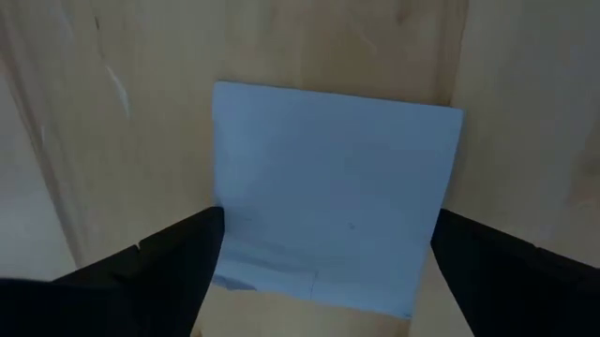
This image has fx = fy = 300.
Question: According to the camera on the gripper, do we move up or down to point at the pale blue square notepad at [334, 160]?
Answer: Needs to go up.

